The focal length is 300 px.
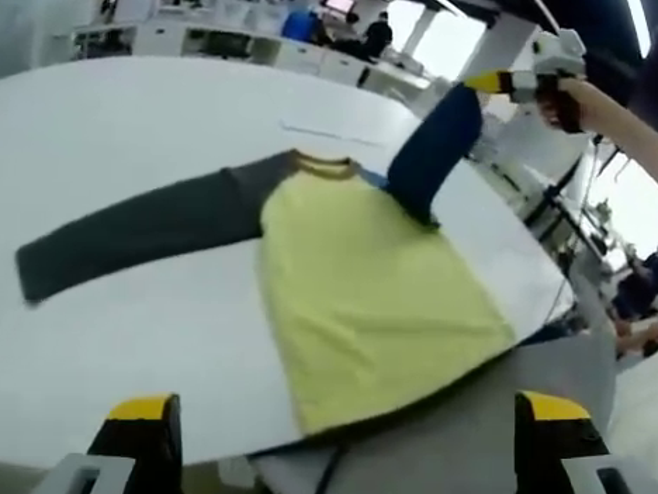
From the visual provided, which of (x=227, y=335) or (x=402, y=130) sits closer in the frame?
(x=227, y=335)

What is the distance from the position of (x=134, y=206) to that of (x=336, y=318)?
0.284 meters

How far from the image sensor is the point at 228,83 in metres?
0.738

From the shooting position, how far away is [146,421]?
70 millimetres

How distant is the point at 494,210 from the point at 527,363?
54.1 centimetres

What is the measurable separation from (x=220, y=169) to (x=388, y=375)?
36.9cm

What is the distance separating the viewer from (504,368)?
1.181 ft

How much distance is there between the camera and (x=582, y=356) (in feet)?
0.943

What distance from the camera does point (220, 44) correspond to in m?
2.536

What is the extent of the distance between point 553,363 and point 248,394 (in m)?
0.407

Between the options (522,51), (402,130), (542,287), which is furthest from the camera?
(522,51)

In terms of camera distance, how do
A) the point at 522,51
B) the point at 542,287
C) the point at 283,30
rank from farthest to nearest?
the point at 522,51
the point at 283,30
the point at 542,287

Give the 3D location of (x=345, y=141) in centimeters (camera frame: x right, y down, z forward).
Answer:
(3.6, -25.1, 68.0)

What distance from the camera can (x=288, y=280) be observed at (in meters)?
0.322

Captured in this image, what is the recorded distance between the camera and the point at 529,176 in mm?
1986

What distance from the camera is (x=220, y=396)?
0.698ft

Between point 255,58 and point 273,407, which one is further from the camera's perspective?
point 255,58

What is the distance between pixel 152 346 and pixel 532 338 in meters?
0.618

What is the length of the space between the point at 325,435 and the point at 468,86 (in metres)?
0.435

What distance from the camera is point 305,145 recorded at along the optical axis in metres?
0.588

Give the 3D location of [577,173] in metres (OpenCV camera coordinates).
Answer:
(0.919, -0.302, 0.809)

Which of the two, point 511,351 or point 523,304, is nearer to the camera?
point 511,351

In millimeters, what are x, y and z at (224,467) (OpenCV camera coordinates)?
(-84, 165, 171)
